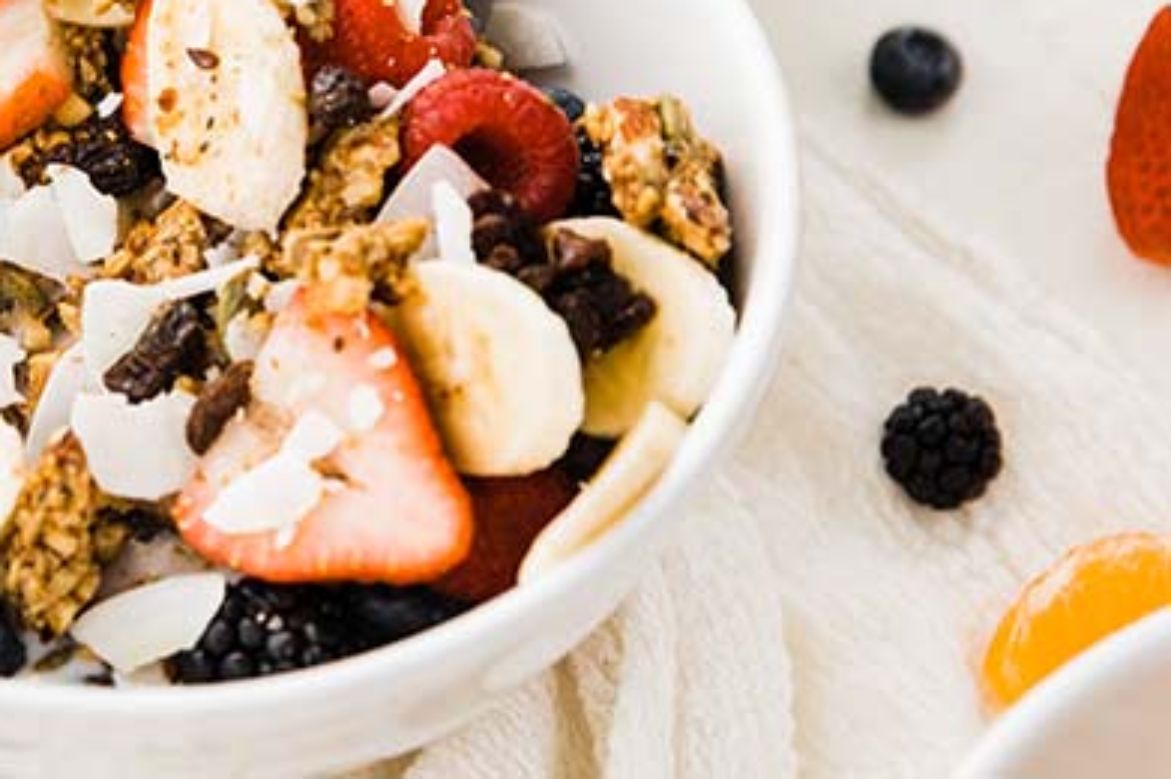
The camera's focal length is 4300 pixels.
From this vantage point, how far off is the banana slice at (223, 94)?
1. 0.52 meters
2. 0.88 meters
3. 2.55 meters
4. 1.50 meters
1.
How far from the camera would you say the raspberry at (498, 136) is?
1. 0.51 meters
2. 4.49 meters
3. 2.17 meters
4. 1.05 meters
1.
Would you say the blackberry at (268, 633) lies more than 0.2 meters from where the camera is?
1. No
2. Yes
2.
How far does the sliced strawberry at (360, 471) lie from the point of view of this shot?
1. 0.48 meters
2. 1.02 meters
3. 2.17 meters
1.
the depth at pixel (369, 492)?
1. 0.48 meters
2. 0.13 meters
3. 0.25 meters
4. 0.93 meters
1.
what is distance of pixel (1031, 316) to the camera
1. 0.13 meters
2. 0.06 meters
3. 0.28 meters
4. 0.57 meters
4.
